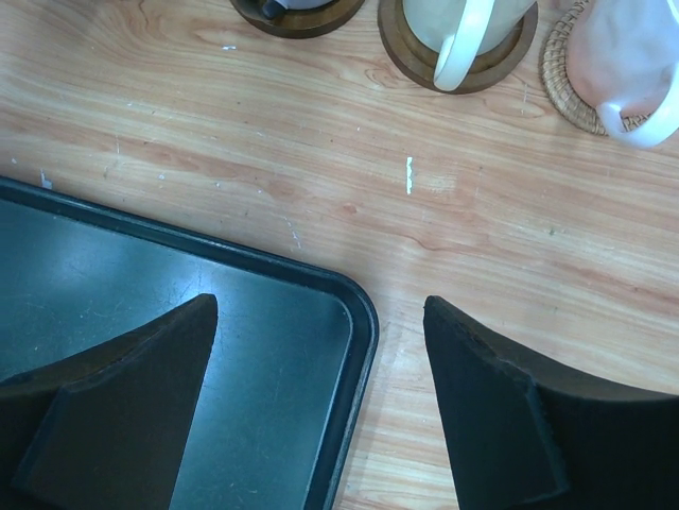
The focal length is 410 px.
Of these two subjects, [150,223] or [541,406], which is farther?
[150,223]

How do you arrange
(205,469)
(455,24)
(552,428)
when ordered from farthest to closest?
(205,469) → (455,24) → (552,428)

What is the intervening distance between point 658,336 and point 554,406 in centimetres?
29.5

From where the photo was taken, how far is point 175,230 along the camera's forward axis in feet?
0.851

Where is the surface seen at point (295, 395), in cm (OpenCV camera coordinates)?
(-2.8, 9.6, 27.7)

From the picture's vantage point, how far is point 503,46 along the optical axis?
0.929 feet

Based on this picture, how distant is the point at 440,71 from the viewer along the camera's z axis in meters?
0.235

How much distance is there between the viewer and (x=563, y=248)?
287mm

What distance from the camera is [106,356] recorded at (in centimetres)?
9.0

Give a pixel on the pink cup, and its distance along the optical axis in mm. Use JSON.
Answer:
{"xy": [626, 54], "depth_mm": 229}

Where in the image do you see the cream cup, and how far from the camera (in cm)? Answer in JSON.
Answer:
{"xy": [467, 21], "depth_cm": 20.4}

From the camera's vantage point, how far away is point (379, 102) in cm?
29.0

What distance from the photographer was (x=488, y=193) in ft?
0.945

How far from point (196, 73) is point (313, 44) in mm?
85

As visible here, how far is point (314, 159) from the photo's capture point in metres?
0.288

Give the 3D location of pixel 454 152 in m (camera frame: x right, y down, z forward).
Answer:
(0.083, -0.070, 0.289)

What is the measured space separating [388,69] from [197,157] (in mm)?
148

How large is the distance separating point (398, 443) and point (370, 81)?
0.251 meters

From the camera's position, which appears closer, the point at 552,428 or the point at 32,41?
the point at 552,428
